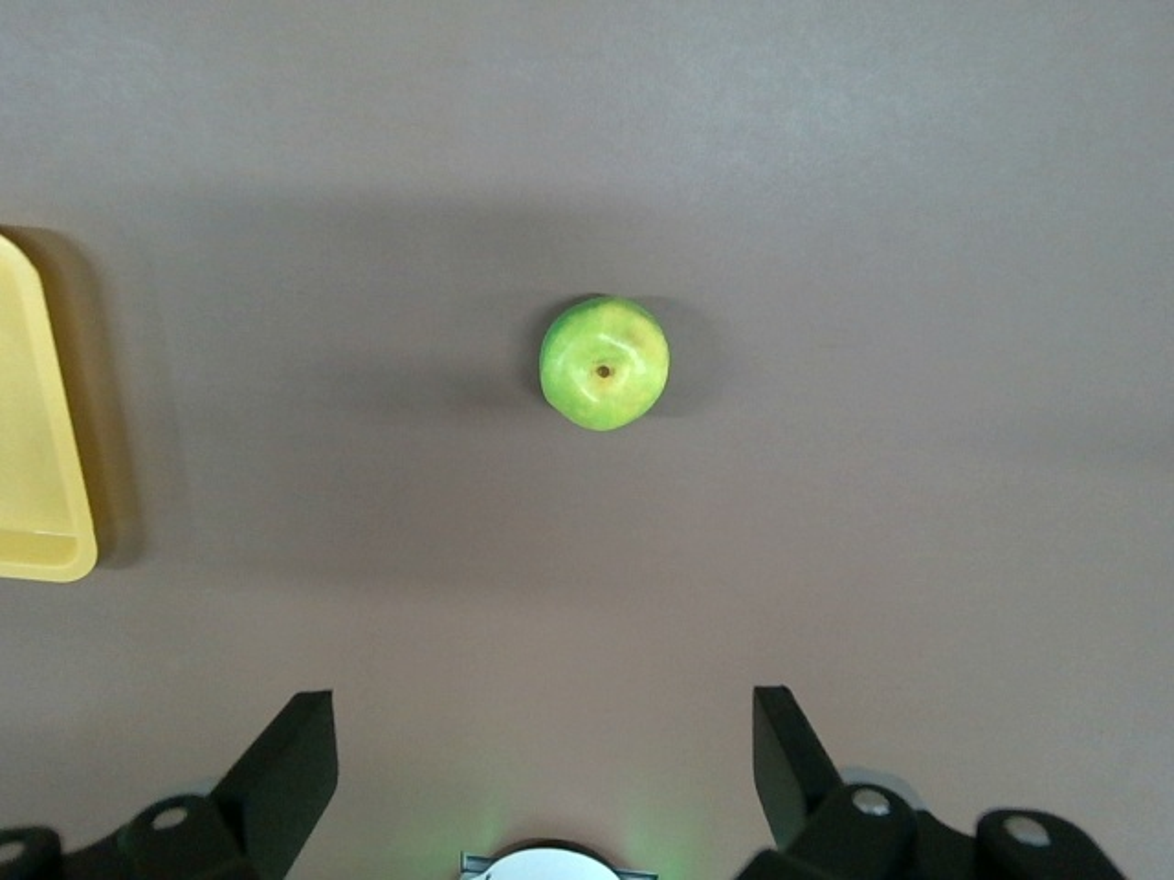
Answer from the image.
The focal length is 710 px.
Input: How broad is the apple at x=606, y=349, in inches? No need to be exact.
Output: Close to 3 inches.
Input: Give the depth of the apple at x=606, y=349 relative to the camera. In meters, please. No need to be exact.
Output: It's about 0.41 meters away.
